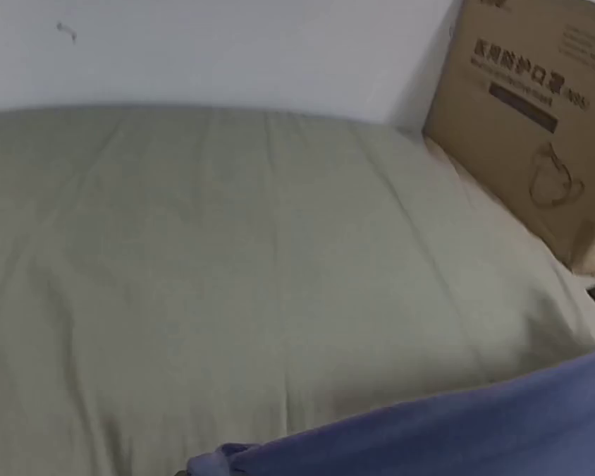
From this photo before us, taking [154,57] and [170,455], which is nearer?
[170,455]

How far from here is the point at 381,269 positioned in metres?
0.480

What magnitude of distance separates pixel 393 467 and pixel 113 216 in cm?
40.0

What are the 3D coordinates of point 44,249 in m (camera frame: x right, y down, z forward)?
(-0.266, 0.006, 0.366)

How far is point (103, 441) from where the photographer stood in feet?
0.738

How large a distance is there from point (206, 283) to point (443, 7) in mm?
979

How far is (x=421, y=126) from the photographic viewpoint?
1129 millimetres

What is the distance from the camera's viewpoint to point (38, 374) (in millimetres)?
249

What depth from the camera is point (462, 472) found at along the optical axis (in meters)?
0.197

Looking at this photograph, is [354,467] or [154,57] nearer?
[354,467]

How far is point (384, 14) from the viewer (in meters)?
0.896

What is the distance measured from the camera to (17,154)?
530mm

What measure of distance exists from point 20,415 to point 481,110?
1.052m

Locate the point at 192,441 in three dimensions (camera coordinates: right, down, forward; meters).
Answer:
(-0.069, 0.141, 0.246)

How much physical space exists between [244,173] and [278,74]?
0.423m

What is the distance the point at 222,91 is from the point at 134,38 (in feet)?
0.765

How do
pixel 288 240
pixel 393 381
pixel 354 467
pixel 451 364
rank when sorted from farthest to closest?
1. pixel 288 240
2. pixel 451 364
3. pixel 393 381
4. pixel 354 467

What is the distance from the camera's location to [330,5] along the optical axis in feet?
2.771

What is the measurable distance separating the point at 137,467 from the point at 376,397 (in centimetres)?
20.3

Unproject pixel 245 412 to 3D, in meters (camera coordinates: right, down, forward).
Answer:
(-0.036, 0.130, 0.278)

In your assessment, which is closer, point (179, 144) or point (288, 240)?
point (288, 240)

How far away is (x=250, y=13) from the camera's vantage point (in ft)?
2.628

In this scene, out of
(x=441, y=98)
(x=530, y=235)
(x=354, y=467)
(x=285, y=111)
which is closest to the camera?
(x=354, y=467)
